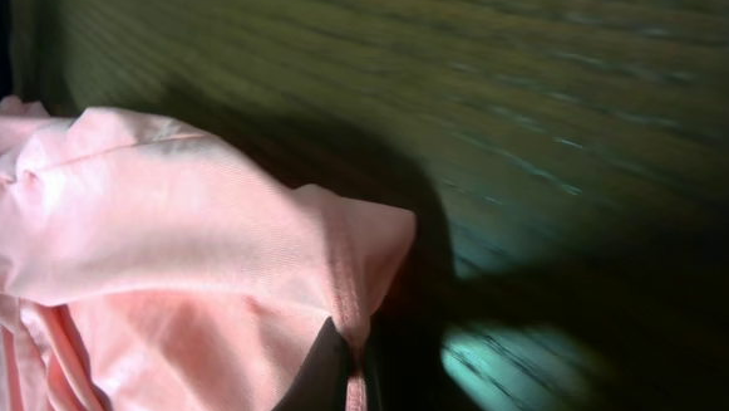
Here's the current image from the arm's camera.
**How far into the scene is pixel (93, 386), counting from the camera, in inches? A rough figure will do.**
~8 inches.

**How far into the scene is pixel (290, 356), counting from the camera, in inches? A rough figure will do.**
~4 inches.

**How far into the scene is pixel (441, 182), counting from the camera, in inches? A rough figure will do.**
~3 inches.

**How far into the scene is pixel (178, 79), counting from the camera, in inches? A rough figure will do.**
~6 inches.

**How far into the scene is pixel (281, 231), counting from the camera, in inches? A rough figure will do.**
~4 inches.

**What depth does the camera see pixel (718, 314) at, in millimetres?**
~61 millimetres.

